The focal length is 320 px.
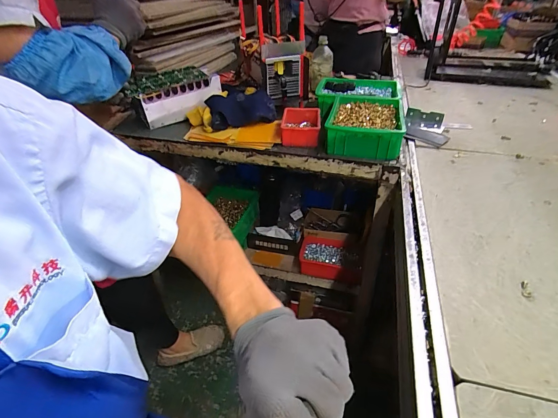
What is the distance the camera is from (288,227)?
1.067 m

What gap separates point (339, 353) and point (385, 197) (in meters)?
0.551

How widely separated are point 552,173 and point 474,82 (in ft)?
2.691

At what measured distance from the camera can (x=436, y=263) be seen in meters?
0.484

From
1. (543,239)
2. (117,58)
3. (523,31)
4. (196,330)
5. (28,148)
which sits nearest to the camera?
(28,148)

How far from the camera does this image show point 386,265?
909 millimetres

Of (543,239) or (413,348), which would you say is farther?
(543,239)

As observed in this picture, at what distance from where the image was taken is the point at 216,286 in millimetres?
342

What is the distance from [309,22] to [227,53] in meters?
0.782

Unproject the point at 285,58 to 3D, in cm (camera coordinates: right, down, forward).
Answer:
(2.0, -42.5, 88.9)

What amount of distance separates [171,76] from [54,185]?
2.500 ft

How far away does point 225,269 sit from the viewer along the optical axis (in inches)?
13.64

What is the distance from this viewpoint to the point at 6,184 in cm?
20.8

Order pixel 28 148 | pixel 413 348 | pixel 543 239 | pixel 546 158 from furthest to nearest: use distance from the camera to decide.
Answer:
pixel 546 158 → pixel 543 239 → pixel 413 348 → pixel 28 148

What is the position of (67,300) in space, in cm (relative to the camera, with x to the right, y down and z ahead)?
(-17.4, 7.5, 25.9)

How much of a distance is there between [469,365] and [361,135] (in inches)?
19.37

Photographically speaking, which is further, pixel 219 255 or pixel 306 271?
pixel 306 271

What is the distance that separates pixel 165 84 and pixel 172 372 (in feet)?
3.037

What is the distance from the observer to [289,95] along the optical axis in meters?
0.957

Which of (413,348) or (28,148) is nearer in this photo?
(28,148)

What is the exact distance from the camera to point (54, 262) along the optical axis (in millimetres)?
244

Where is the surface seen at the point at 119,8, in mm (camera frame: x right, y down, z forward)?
(-342, -430, 676)

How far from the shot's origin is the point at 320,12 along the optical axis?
176.5 cm
